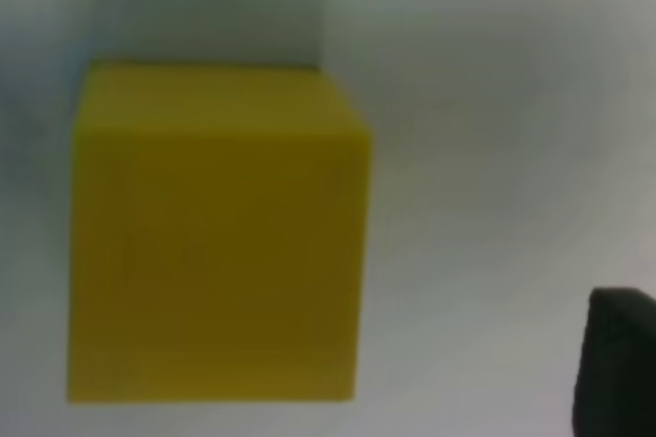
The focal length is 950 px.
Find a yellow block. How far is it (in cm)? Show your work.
Location: (221, 183)
Endpoints: (71, 232), (362, 238)
Apparent size = sqrt((362 - 71)**2 + (238 - 232)**2) = 291 px
Real size ~ 4.0 cm
Depth = focal length * real size / apparent size = 950 * 4.0 / 291 = 13.1 cm
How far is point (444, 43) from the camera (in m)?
0.171
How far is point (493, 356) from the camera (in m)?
0.187
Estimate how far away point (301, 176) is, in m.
0.129
